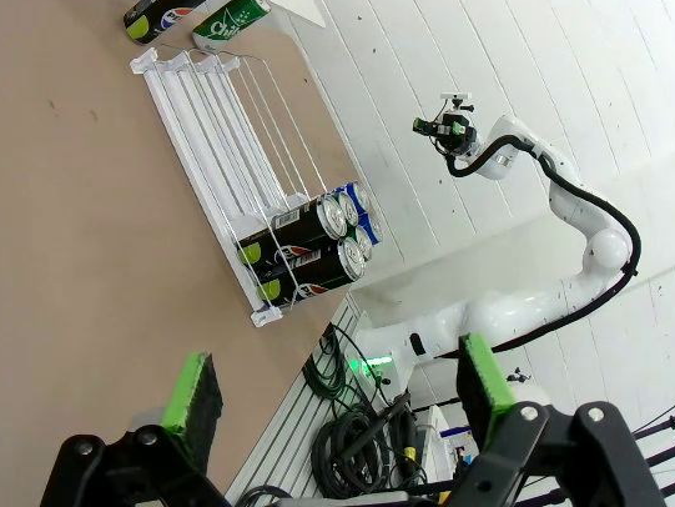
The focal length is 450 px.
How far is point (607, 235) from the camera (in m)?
0.855
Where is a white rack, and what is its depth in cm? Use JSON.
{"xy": [236, 185], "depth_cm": 62.6}
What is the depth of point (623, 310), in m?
2.188
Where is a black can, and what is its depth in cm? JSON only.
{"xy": [333, 266], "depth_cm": 52.9}
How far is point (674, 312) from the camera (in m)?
2.117
